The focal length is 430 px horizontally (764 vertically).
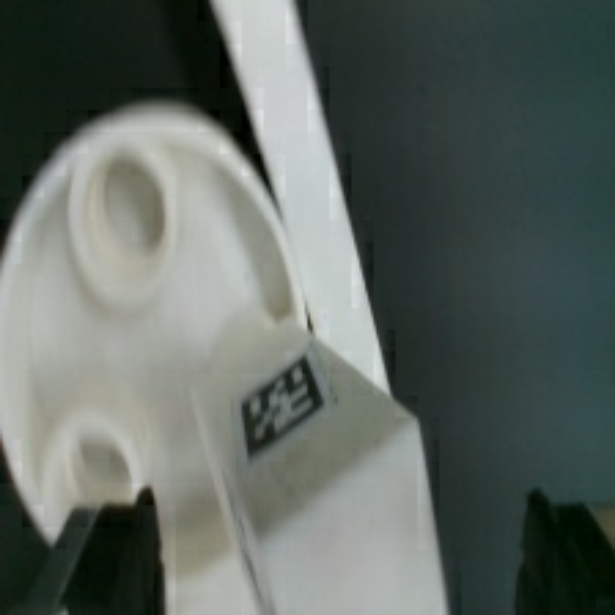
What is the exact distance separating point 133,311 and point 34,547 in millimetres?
75

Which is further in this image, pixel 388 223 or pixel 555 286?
pixel 555 286

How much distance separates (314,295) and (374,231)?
0.145ft

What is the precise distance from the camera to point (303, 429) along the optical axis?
10.5 cm

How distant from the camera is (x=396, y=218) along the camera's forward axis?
0.185 m

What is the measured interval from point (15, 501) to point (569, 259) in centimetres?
24.9

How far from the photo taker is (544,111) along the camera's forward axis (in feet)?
0.622

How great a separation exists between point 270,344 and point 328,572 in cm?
5.9

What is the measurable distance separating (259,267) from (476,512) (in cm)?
13.2

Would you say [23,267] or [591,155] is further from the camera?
[591,155]

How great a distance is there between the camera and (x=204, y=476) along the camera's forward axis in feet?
0.589

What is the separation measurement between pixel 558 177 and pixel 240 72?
0.480ft

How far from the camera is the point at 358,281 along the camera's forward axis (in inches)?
6.06

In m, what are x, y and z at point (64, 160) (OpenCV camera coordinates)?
(-0.074, -0.024, 0.131)

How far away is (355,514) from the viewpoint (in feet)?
0.302

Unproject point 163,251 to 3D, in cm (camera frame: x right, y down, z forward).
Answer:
(-4.9, -1.0, 14.4)

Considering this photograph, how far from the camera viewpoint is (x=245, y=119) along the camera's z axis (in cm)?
16.6

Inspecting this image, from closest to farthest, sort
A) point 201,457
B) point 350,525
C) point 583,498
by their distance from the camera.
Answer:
point 350,525 → point 201,457 → point 583,498

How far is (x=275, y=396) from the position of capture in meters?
0.120

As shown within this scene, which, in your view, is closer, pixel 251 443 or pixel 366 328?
pixel 251 443

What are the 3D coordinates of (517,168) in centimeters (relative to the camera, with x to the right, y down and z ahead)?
(9.0, -3.3, 19.1)

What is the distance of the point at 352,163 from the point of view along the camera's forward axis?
0.178m

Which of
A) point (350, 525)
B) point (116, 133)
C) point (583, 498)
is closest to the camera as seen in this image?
point (350, 525)
